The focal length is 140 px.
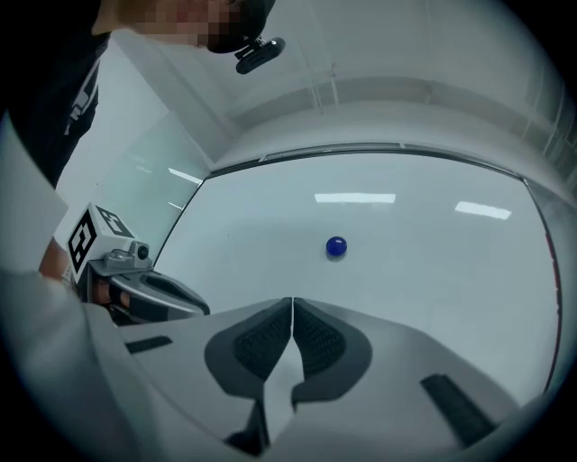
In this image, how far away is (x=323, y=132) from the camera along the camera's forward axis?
103.3cm

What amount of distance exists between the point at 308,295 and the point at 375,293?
8.7 cm

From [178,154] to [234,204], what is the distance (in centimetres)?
157.4

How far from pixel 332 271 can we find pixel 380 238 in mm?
84

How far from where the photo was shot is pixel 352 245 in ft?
0.61

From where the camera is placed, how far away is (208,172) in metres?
1.53

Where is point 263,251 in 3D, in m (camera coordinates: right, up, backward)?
(-0.047, -0.037, -0.241)

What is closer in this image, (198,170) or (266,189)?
(266,189)

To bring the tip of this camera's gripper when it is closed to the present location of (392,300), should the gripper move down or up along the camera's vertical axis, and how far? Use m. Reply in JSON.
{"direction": "down", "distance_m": 0.031}

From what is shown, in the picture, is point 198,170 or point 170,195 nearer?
point 170,195

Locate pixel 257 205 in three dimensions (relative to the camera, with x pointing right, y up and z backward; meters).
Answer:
(-0.077, 0.060, -0.313)

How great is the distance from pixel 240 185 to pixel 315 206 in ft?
0.89

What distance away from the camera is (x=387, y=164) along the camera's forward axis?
22.7 centimetres

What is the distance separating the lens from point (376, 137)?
0.77 meters

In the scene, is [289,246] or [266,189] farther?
[266,189]

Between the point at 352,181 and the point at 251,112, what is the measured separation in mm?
2379

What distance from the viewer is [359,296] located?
150 millimetres

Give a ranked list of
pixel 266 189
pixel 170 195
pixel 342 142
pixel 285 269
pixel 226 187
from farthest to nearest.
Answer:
1. pixel 170 195
2. pixel 342 142
3. pixel 226 187
4. pixel 266 189
5. pixel 285 269

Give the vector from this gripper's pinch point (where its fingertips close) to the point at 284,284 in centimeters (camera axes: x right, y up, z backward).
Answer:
(-0.1, -2.8, -9.0)

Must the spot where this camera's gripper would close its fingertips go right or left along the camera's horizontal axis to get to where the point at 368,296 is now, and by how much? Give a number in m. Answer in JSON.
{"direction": "right", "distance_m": 0.104}

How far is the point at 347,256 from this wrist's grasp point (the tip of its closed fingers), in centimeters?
11.6

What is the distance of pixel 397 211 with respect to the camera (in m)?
0.18

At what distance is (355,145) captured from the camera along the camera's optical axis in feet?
2.69

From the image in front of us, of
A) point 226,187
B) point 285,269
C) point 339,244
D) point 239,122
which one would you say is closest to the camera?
point 339,244

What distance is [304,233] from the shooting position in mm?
226

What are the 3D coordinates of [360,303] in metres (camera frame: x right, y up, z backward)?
(0.087, -0.090, -0.145)
